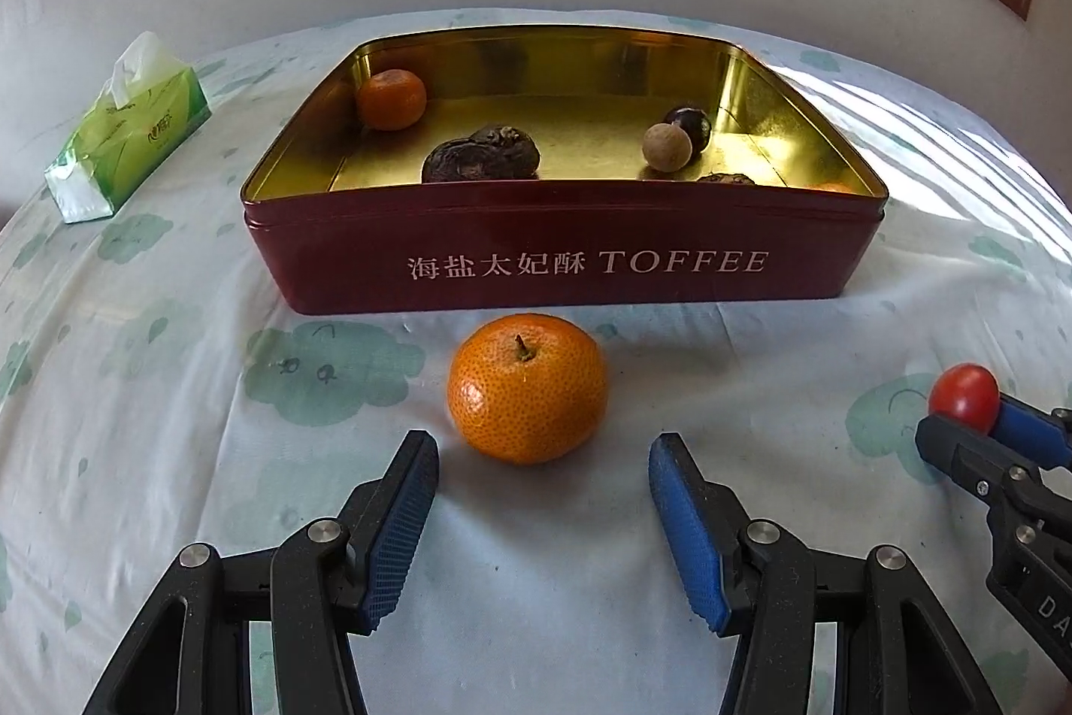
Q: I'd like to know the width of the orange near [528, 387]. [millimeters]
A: I'd estimate 41 mm.
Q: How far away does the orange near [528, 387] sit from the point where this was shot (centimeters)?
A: Estimated at 10.7 cm.
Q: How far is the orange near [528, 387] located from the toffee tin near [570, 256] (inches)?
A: 2.1 in or so.
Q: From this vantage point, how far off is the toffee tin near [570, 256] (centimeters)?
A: It's roughly 14.4 cm from the lens.
